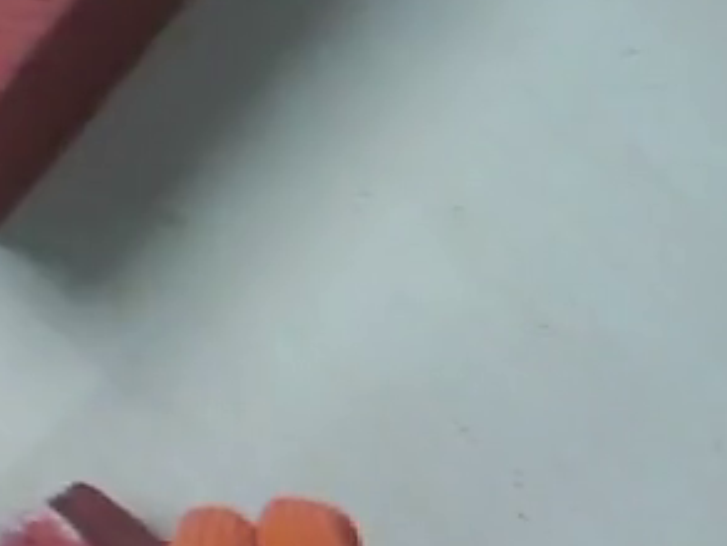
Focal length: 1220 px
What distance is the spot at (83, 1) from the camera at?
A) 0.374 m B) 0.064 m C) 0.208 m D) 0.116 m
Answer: C) 0.208 m
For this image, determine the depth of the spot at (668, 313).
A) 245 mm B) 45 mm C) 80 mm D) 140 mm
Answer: A) 245 mm
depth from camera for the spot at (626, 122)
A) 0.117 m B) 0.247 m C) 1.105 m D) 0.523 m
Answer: B) 0.247 m
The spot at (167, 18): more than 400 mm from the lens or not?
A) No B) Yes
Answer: A) No
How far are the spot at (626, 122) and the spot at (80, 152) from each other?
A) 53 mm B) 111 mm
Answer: B) 111 mm
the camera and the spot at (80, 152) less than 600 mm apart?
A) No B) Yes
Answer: B) Yes
